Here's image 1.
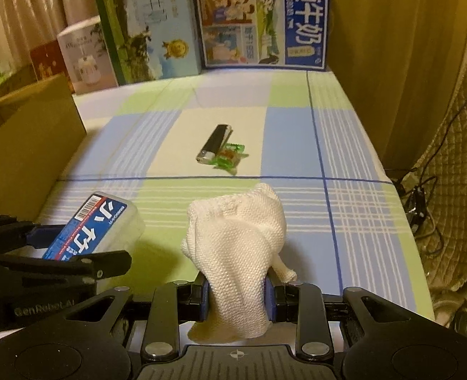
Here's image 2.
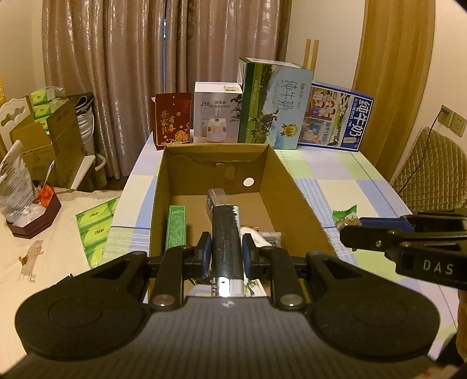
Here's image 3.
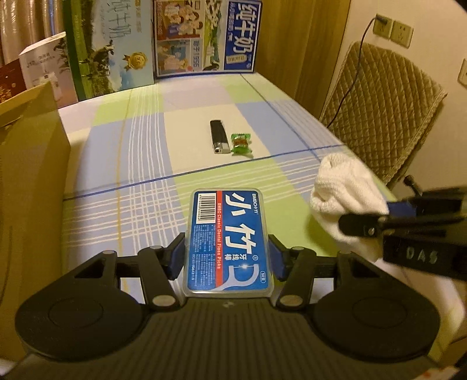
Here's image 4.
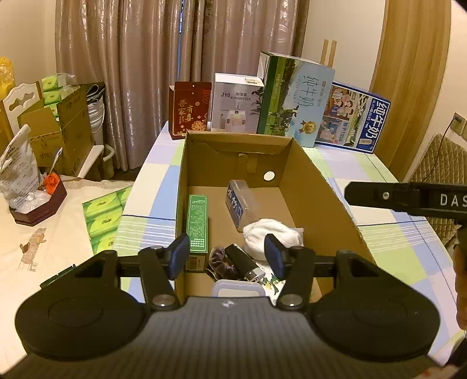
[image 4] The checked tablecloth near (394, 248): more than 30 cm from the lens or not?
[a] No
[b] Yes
b
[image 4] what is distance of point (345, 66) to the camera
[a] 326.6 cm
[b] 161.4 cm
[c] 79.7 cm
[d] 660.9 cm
c
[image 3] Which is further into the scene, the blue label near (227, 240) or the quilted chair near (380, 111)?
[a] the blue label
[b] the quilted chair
b
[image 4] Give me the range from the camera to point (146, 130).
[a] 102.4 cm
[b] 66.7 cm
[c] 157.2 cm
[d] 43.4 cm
c
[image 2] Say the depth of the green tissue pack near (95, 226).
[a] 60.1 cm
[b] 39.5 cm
a
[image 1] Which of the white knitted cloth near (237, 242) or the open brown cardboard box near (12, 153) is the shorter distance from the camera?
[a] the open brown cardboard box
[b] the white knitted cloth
b
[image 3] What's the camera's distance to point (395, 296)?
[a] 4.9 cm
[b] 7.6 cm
a
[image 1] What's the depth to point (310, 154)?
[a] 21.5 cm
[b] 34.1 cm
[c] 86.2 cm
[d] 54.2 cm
b
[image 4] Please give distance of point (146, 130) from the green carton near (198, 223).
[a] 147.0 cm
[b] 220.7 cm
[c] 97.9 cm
a
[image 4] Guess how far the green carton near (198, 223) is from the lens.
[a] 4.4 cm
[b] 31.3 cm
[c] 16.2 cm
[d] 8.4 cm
b
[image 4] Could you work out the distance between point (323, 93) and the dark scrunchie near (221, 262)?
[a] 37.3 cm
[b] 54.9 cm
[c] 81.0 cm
b
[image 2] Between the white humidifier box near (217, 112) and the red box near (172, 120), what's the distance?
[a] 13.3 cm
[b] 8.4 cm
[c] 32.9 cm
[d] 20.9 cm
a
